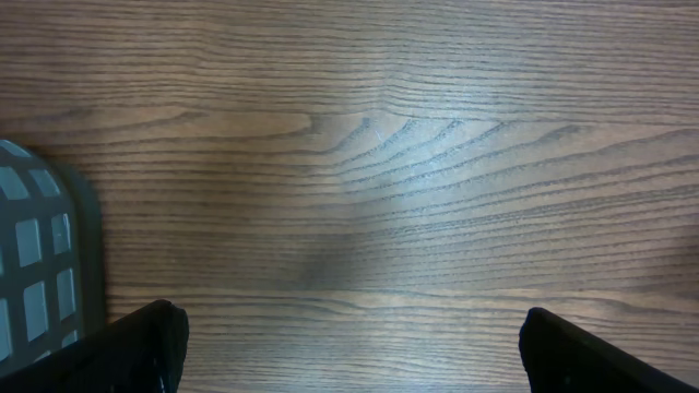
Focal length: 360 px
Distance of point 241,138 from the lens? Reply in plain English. The camera is separated from point 241,138 by 0.242 meters.
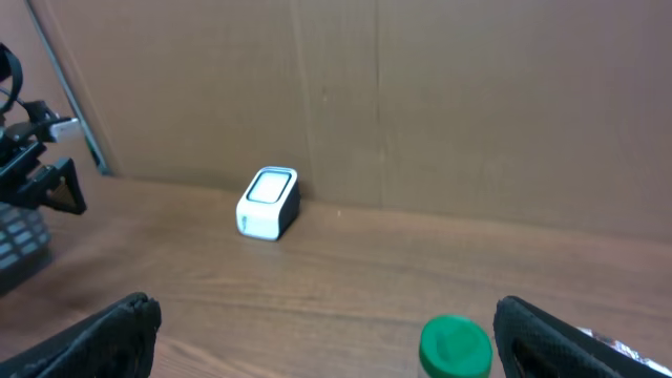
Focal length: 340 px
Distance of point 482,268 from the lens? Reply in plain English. The camera is separated from point 482,268 by 0.514 meters.
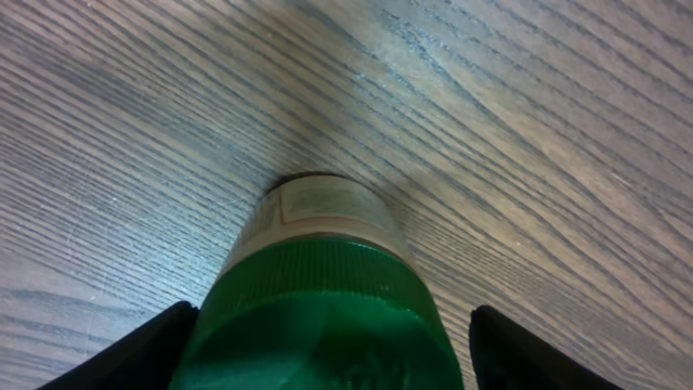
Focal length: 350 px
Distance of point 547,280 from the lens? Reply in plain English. The camera is separated from point 547,280 by 0.169 meters.
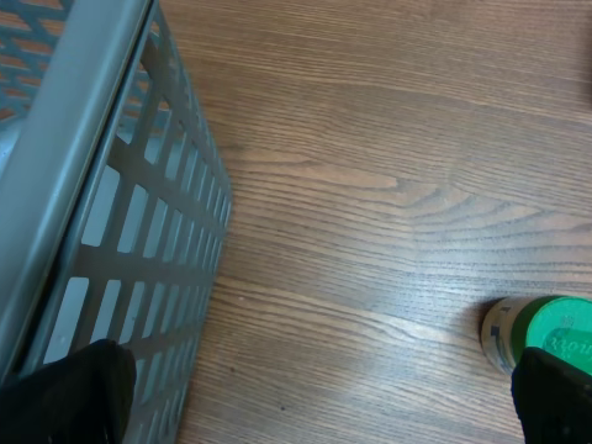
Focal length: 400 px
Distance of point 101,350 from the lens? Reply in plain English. The camera is separated from point 101,350 by 0.091 meters.
